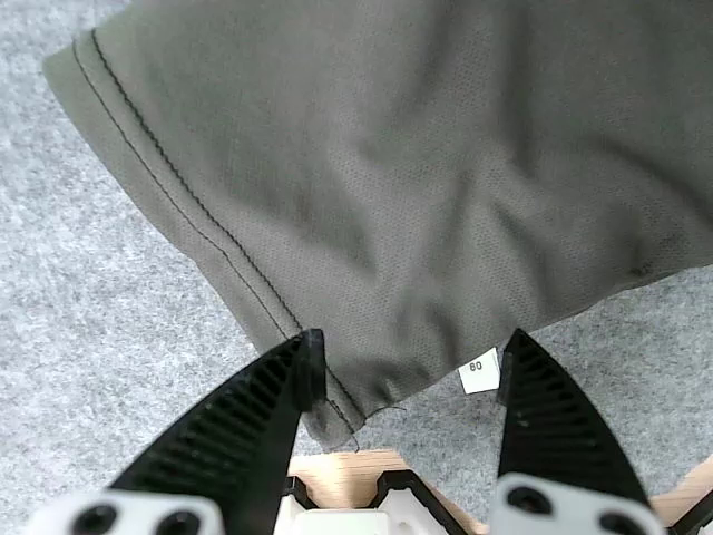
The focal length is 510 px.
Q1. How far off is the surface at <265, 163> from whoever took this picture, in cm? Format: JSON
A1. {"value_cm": 17.0}

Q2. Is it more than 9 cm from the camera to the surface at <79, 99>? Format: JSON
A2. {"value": true}

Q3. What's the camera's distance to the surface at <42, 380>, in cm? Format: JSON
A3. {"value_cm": 21.2}

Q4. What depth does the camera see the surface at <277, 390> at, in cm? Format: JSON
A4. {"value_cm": 10.9}

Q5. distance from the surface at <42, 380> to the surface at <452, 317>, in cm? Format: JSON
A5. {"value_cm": 17.1}

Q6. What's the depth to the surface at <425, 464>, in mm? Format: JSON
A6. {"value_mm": 227}

